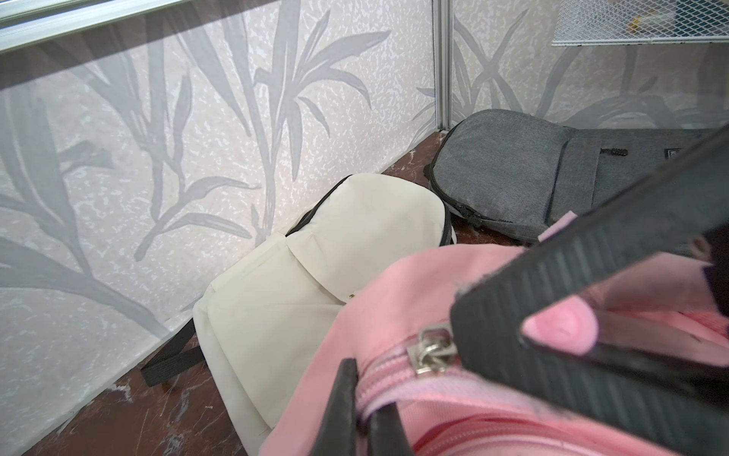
[request] Estimate the real-world distance between pixel (163, 100) and pixel (510, 118).
[reply] ~61 centimetres.
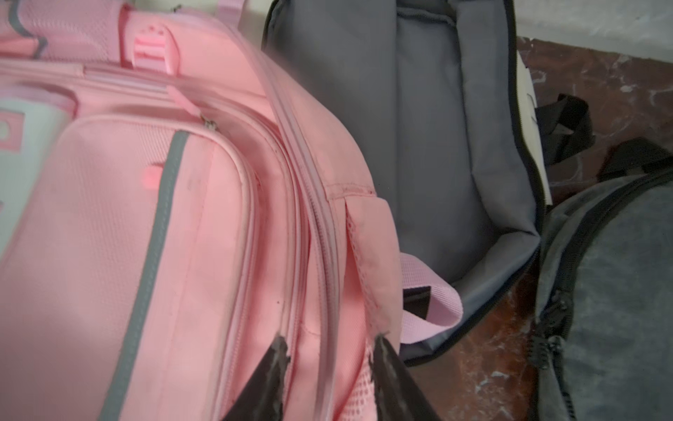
[request] Estimate the real-world distance between pixel (543, 62) and pixel (560, 240).
[reply] ~18 centimetres.
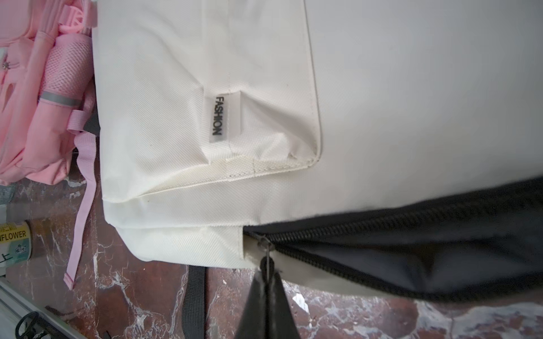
[request] Estimate the real-world distance between pixel (64, 321) and pixel (217, 58).
[reply] ~50 centimetres.
